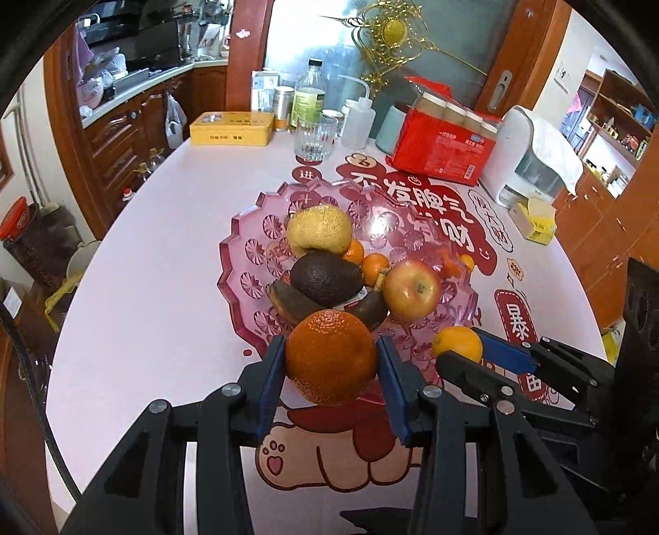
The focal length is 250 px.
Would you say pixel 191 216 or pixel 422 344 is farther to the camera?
pixel 191 216

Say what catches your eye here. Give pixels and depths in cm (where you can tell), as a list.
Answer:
- pink glass fruit plate (243,263)
- yellow box (533,219): 49.8 cm

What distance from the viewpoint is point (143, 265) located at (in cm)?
27.1

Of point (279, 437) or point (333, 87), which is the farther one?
point (333, 87)

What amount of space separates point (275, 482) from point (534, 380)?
0.399m

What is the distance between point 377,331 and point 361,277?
0.207ft

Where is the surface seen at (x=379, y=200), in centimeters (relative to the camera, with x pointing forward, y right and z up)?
(33.7, 7.1, 11.0)

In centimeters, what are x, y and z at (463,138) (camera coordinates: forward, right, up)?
(46.5, 31.9, 33.2)

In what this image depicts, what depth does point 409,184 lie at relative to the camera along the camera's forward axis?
0.508 m

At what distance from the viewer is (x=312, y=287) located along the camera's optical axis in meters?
0.247

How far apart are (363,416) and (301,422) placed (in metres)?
0.063

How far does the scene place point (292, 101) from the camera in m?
0.490

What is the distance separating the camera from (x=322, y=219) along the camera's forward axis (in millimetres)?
251

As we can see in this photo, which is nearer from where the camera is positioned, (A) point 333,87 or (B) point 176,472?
(B) point 176,472

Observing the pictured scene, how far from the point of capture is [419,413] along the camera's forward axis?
7.1 centimetres

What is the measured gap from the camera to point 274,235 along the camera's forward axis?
29.2cm

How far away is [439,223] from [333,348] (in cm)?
42.9

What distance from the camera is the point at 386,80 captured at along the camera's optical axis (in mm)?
510
